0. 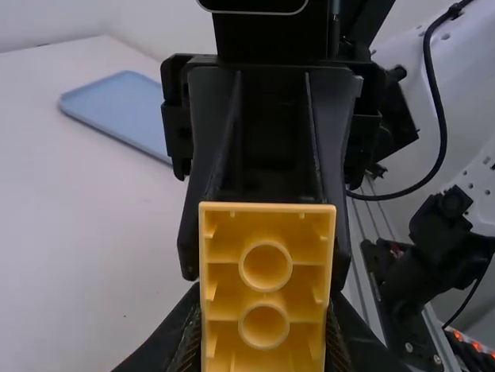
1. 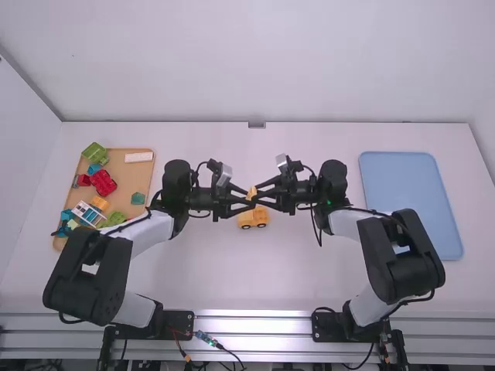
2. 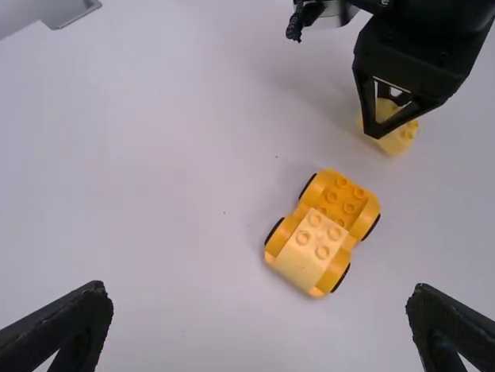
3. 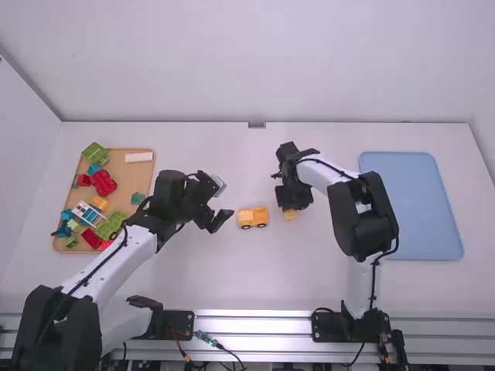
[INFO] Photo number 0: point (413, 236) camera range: 38.5cm
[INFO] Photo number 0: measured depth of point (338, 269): 7.9cm
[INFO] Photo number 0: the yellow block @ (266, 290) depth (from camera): 7.5cm
